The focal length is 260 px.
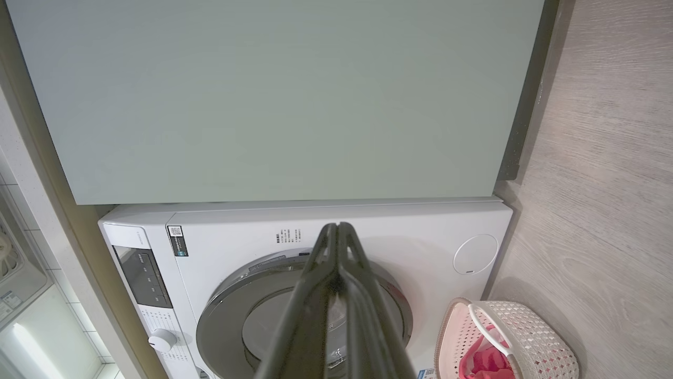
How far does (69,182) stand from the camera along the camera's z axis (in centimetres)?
42.2

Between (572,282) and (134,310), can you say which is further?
(134,310)

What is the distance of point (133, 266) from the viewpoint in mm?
512

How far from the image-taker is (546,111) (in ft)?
1.690

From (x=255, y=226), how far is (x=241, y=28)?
0.323 meters

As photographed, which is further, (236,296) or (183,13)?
(236,296)

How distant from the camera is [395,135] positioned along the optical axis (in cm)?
47.0

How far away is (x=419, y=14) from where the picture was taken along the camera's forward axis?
397 millimetres

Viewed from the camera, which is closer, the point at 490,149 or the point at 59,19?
the point at 59,19

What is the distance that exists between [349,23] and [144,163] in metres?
0.405

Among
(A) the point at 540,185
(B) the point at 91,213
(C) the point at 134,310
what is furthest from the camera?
(C) the point at 134,310

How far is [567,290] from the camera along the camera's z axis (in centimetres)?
48.0

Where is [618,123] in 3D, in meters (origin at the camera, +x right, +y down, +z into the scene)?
(0.448, -0.141, 0.387)

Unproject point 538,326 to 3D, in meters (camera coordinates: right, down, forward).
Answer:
(0.398, 0.228, 0.496)

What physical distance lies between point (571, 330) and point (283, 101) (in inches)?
26.42

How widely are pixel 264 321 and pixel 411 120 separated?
0.535 metres

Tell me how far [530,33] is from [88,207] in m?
0.869

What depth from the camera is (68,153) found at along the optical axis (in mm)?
403

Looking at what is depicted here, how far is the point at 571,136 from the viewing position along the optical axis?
467 millimetres

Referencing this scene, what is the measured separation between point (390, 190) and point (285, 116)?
242mm

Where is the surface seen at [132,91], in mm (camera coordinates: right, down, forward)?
(-314, -184, 383)

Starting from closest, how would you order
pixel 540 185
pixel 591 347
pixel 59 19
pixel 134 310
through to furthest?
pixel 59 19 < pixel 591 347 < pixel 540 185 < pixel 134 310

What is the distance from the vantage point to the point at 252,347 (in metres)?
0.648
